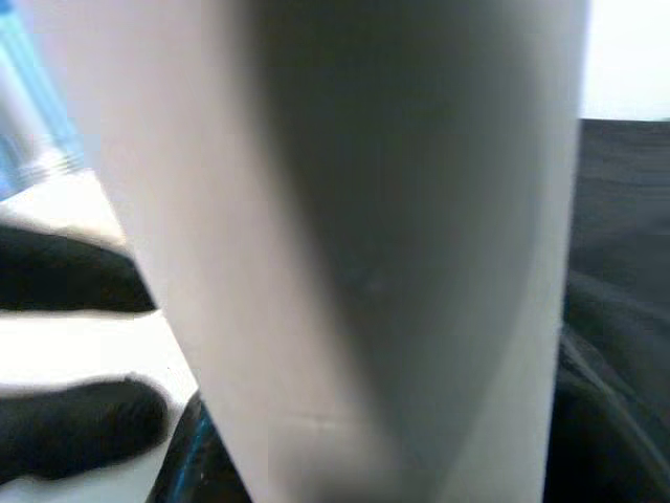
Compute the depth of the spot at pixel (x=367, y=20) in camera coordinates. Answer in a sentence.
In camera coordinates, the spot at pixel (x=367, y=20) has a depth of 1.4 inches.

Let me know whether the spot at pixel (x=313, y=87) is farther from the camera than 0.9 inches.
Yes.

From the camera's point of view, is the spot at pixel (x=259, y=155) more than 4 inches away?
No.

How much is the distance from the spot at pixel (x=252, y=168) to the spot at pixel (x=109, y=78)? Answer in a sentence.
Between the spot at pixel (x=252, y=168) and the spot at pixel (x=109, y=78), the distance is 0.7 inches.

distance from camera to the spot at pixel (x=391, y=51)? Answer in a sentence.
The camera sees the spot at pixel (x=391, y=51) at a depth of 1.4 inches.

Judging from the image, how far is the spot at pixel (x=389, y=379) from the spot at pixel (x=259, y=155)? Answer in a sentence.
Measured point to point, the spot at pixel (x=389, y=379) and the spot at pixel (x=259, y=155) are 1.1 inches apart.

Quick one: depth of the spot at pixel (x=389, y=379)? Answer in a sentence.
The camera sees the spot at pixel (x=389, y=379) at a depth of 1.9 inches.

